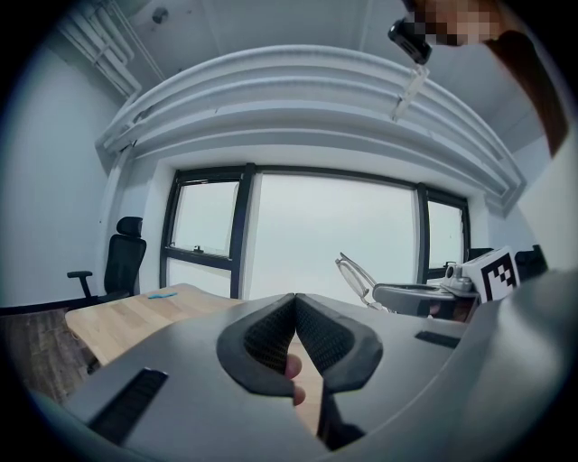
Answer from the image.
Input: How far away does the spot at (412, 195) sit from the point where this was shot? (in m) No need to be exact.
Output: 1.07 m
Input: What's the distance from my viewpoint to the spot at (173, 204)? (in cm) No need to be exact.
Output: 118 cm
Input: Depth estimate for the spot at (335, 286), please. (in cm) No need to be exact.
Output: 104 cm
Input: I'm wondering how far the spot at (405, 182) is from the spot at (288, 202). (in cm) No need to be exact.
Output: 113 cm
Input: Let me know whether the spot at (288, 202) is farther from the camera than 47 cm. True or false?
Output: true
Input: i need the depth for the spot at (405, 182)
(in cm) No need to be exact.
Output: 104 cm
